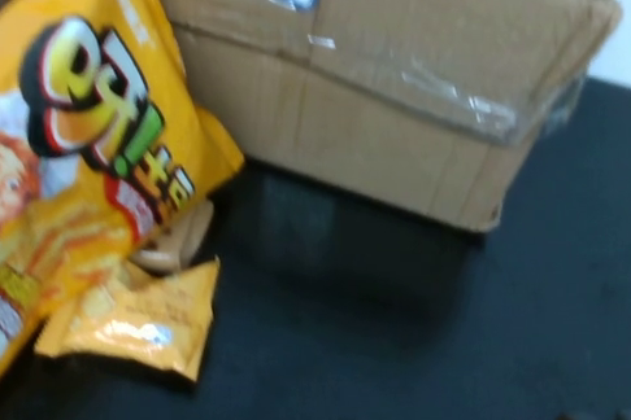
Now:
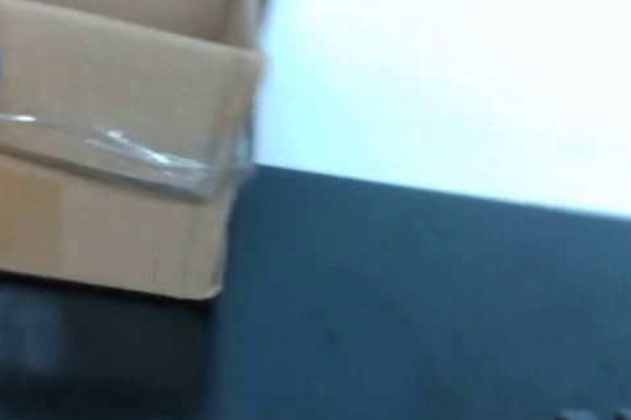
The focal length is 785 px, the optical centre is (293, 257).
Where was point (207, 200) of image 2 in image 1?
[510, 146]
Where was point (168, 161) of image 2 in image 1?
[478, 105]
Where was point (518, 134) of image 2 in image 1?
out of view
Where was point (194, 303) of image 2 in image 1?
[465, 233]
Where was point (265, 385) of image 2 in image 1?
[530, 339]
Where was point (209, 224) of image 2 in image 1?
[504, 166]
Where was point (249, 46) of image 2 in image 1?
out of view
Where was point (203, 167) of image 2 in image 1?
[515, 116]
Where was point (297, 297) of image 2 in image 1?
[577, 240]
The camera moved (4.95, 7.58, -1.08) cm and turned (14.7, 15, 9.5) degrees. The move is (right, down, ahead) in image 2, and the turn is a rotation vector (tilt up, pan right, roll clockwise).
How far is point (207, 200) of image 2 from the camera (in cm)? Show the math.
Match in image 1: (510, 146)
Lens distortion: small
With the camera's turn undone = (510, 146) rotated by (-14.7, -15, -9.5) degrees = (295, 333)
Disparity in y = 333 - 200 = 133 px
Pixels from centre = 333 - 257 = 76 px
Depth = (focal length * move down - pixels from centre * move ahead) / disparity = (785 * 7.58 - 76 * (-1.08)) / 133 = (5950.3 - (-82.08)) / 133 = 6032.38 / 133 = 45.4 cm
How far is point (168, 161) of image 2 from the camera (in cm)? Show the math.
Match in image 1: (478, 105)
Lens distortion: small
With the camera's turn undone = (478, 105) rotated by (-14.7, -15, -9.5) degrees = (258, 299)
Disparity in y = 299 - 161 = 138 px
Pixels from centre = 299 - 257 = 42 px
Depth = (focal length * move down - pixels from centre * move ahead) / disparity = (785 * 7.58 - 42 * (-1.08)) / 138 = (5950.3 - (-45.36)) / 138 = 5995.66 / 138 = 43.4 cm
